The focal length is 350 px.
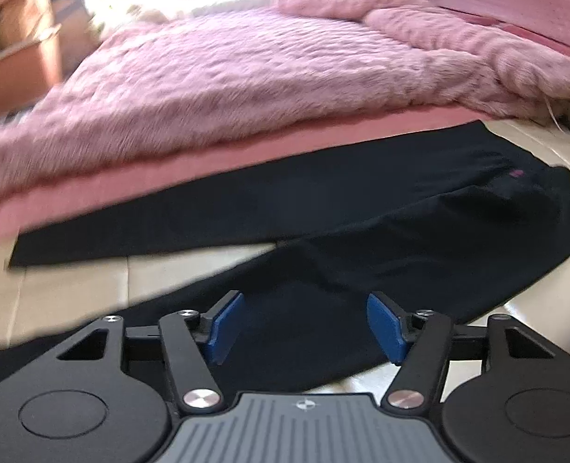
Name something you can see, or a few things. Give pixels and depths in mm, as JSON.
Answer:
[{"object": "black pants", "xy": [349, 230], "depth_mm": 400}, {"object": "cream mattress", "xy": [70, 276], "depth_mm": 417}]

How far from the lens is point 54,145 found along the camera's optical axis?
512mm

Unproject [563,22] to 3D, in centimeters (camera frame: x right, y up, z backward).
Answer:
(116.5, 87.1, -88.0)

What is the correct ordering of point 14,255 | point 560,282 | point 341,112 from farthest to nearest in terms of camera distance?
point 341,112 > point 14,255 > point 560,282

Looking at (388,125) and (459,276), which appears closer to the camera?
(459,276)

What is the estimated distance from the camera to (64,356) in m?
0.07

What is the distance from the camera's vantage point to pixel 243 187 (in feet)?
1.71

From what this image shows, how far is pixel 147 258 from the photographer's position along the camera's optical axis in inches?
16.91

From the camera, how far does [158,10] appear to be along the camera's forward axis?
176.7 cm

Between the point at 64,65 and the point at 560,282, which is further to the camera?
the point at 64,65

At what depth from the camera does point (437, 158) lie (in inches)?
20.64

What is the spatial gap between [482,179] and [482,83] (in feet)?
1.13

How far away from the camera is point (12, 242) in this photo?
1.615 feet

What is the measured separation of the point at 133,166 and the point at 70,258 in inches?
8.15

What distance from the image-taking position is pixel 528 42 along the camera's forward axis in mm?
588

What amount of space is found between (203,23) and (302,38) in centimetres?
90.6

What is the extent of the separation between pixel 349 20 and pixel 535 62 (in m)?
1.09

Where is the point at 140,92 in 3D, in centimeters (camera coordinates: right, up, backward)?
(-29.1, 27.1, -60.0)
